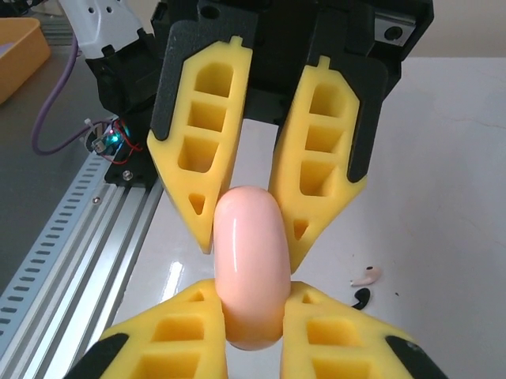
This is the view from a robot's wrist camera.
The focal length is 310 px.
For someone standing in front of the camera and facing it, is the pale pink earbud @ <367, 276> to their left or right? left
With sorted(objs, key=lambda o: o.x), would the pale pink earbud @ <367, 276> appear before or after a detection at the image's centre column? after
